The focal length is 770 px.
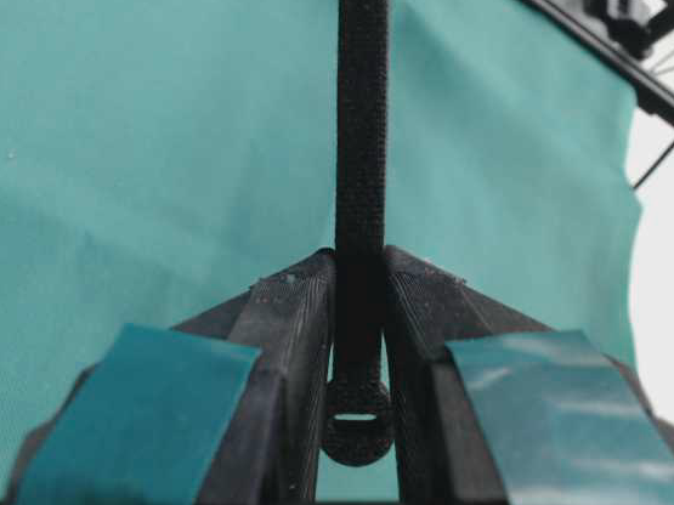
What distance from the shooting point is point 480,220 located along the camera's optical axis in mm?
454

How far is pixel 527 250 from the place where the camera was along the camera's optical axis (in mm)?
468

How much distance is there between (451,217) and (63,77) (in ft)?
0.720

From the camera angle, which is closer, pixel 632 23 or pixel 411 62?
pixel 411 62

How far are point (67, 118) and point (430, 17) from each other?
0.262m

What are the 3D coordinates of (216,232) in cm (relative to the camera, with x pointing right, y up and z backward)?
(-5.6, 0.9, -35.7)

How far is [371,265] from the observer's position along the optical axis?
0.148 metres

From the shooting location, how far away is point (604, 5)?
0.683 meters

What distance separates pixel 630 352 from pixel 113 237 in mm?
326

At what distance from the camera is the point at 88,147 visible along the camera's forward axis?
335 millimetres

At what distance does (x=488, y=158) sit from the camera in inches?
18.91

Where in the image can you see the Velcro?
(362,100)

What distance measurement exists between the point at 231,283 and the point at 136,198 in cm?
5.7

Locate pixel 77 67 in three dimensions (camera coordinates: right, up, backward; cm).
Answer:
(-11.7, 8.3, -34.4)

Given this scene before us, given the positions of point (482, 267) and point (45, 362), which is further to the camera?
point (482, 267)

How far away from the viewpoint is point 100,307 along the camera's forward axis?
1.039 feet

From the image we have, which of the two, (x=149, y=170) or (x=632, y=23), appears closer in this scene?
(x=149, y=170)

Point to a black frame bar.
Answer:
(566, 27)

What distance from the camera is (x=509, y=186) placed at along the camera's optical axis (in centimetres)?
48.1
